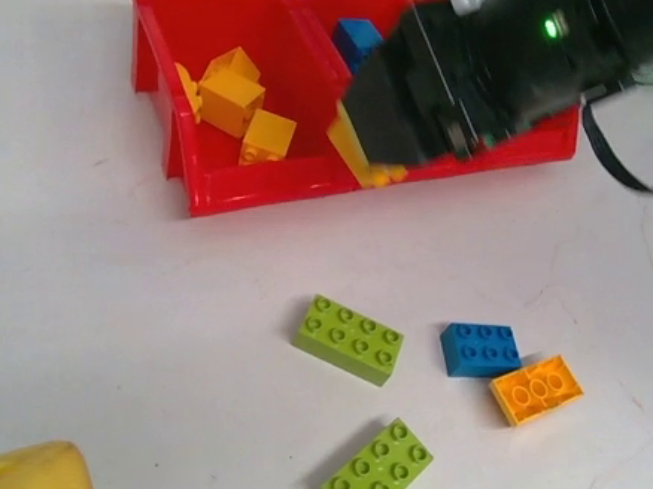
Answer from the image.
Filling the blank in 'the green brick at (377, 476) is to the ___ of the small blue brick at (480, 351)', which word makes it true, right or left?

left

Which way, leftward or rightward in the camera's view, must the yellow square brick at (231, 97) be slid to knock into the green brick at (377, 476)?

rightward

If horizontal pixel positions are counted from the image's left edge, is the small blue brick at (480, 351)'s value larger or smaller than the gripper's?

larger

